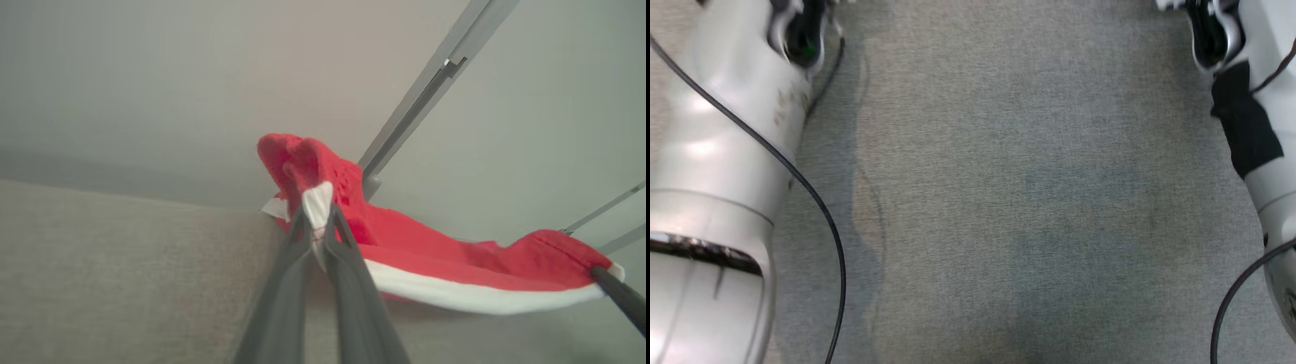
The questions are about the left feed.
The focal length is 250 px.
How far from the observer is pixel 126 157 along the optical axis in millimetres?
381

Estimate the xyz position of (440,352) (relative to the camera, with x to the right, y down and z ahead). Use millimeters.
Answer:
(85, 113, 172)

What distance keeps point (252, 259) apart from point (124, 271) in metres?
0.068

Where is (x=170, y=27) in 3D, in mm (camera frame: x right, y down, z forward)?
(-170, -189, 275)

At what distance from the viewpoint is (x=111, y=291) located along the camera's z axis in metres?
0.115

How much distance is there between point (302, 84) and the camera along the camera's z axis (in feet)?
1.189

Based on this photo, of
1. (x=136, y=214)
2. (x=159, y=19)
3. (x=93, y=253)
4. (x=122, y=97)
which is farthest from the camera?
(x=122, y=97)

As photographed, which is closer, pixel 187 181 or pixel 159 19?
pixel 159 19

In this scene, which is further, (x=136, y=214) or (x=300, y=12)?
(x=300, y=12)

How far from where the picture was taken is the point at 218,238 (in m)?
0.164

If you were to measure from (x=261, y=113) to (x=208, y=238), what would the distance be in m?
0.270

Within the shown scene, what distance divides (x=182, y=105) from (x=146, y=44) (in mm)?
82

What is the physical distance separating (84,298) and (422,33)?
43.6 cm

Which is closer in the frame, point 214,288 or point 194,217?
point 214,288

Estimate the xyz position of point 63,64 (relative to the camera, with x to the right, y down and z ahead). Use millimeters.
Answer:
(-301, -151, 275)

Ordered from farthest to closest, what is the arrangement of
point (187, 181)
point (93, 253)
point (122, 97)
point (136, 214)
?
point (187, 181), point (122, 97), point (136, 214), point (93, 253)

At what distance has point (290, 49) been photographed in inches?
12.71

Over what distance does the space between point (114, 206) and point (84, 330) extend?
0.075 m

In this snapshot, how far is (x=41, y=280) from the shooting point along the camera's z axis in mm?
104

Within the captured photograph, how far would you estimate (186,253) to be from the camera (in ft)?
0.479

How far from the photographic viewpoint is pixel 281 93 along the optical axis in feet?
1.201

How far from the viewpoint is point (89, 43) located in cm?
26.7

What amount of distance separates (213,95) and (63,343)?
32.4cm
